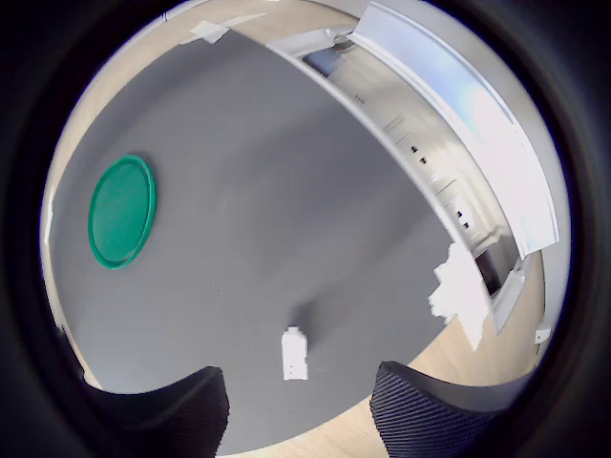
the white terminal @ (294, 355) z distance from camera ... 12.6cm
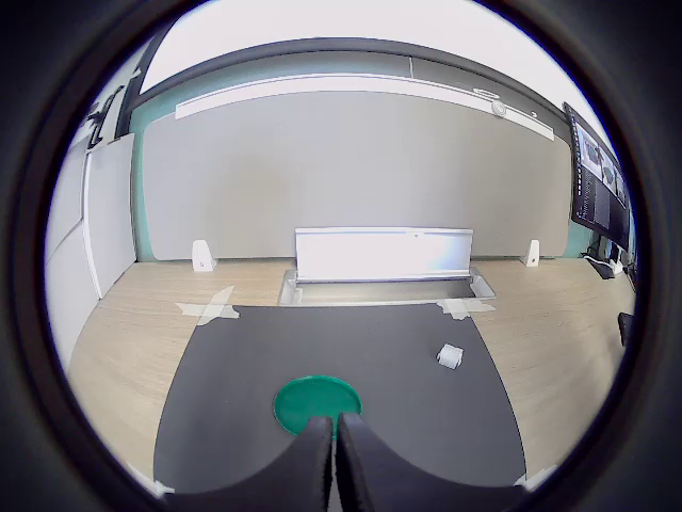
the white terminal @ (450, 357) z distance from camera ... 30.8cm
